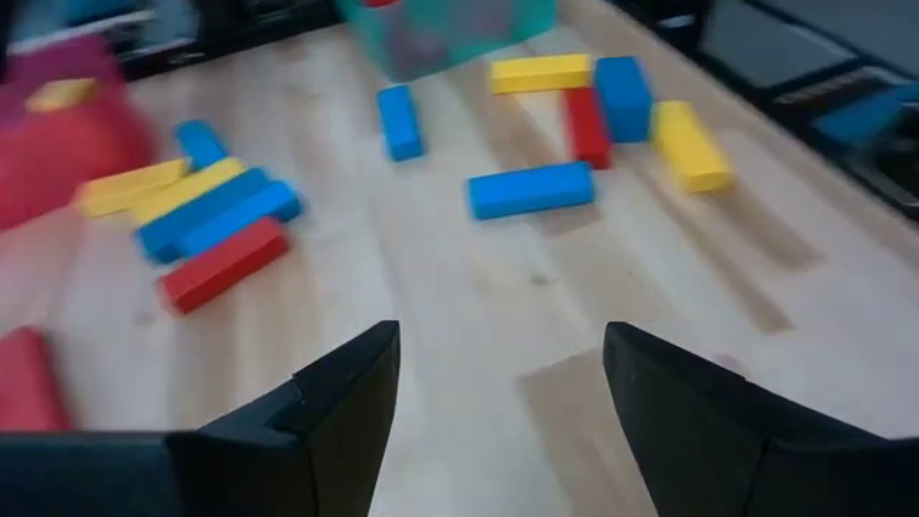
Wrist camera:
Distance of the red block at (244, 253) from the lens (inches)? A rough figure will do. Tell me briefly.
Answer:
11 in from the camera.
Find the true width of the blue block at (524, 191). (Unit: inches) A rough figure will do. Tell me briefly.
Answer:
Maybe 1 in.
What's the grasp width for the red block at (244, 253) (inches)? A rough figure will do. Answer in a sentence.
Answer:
That'd be about 1 in.
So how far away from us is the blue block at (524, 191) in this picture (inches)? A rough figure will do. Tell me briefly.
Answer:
11 in, roughly.
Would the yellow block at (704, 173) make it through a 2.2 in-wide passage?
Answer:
yep
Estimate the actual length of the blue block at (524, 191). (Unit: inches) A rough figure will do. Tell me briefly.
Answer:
Best guess, 3 in.
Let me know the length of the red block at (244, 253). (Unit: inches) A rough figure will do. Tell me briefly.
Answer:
Estimated 3 in.
